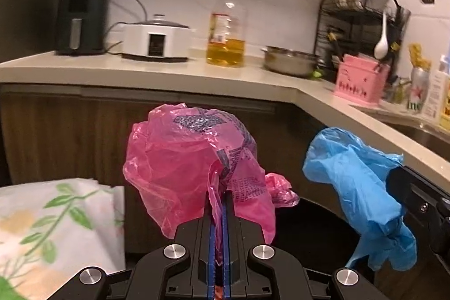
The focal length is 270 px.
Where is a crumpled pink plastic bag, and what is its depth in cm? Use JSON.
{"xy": [196, 166], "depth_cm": 13.0}
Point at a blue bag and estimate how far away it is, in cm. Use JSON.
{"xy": [360, 188], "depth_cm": 14.3}
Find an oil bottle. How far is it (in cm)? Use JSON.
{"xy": [228, 29], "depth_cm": 101.7}
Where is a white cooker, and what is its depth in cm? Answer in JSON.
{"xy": [156, 38], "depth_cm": 89.3}
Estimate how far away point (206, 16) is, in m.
1.19
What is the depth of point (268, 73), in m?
1.05
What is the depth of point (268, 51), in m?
1.12
